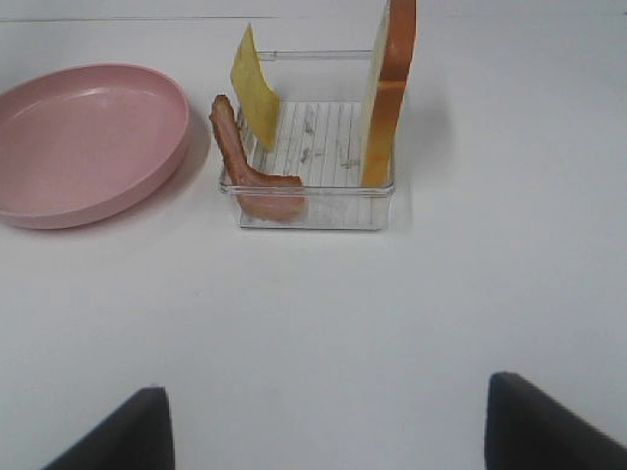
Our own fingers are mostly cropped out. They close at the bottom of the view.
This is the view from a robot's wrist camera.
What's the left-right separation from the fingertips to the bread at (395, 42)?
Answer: Something like 0.054m to the right.
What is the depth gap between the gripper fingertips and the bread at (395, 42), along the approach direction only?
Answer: Approximately 0.341m.
